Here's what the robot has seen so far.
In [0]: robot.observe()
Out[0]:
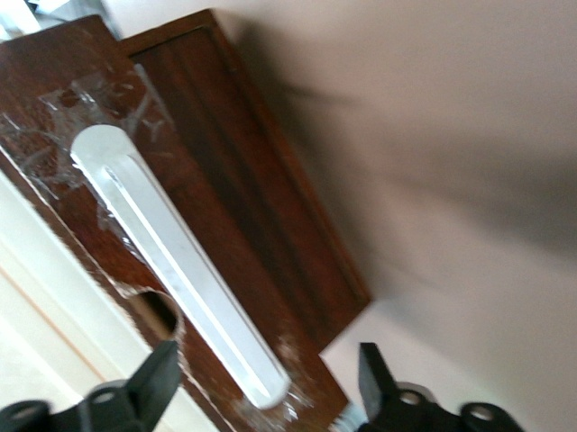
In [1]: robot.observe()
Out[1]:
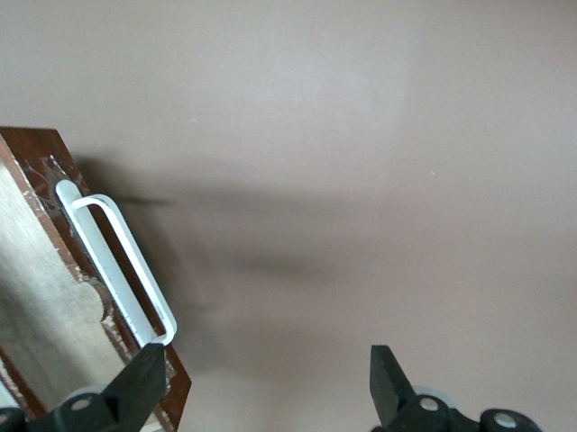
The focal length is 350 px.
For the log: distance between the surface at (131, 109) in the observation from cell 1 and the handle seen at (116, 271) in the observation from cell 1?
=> 230 millimeters
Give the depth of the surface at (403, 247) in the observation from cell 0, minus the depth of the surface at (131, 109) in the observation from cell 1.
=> -144 millimeters
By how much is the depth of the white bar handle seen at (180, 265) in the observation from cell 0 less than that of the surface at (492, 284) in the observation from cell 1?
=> 331 millimeters
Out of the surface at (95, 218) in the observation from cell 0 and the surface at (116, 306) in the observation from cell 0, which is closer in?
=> the surface at (95, 218) in the observation from cell 0
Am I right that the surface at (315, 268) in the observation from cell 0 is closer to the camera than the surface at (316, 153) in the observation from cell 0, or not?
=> nope
